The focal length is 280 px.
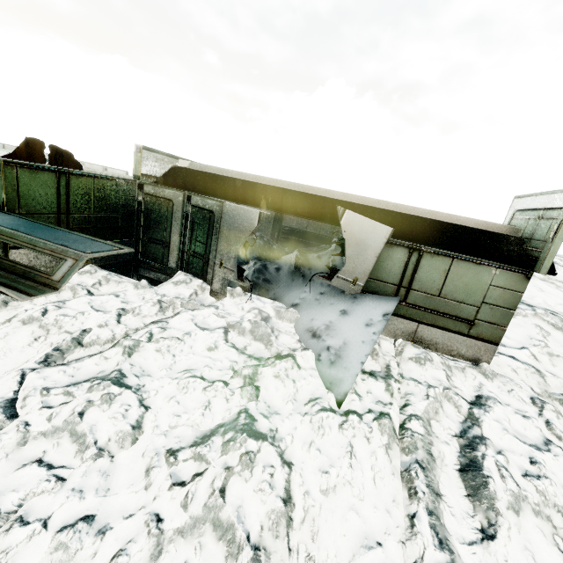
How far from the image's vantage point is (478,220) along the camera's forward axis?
291 inches

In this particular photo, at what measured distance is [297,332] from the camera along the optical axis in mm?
6957

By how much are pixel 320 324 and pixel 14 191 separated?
23.7 feet

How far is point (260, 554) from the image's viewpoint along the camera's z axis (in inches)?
120

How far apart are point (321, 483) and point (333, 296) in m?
4.50

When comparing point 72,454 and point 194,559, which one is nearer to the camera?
point 194,559

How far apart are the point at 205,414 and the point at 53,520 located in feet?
6.32

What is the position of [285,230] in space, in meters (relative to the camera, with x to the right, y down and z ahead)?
(0.16, -2.10, 11.70)

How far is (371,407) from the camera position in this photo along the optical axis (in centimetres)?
504

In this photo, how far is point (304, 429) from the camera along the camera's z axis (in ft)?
14.6

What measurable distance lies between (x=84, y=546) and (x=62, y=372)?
2.73 meters

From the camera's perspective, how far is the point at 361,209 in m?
7.77

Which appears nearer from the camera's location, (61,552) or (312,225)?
(61,552)

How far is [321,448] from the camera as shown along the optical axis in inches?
166

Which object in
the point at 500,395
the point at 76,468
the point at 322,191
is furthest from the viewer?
the point at 322,191

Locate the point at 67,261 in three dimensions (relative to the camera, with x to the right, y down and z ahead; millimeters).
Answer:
(-3219, -297, 4230)

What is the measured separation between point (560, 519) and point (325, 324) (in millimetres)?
4580

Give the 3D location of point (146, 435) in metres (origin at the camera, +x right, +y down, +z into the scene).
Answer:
(-1.93, 2.19, 4.02)

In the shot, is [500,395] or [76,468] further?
[500,395]

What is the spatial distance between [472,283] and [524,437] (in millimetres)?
3139

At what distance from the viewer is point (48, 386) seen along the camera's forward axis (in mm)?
4395

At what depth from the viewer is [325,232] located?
11.1 m

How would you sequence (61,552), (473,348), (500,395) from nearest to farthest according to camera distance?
(61,552)
(500,395)
(473,348)
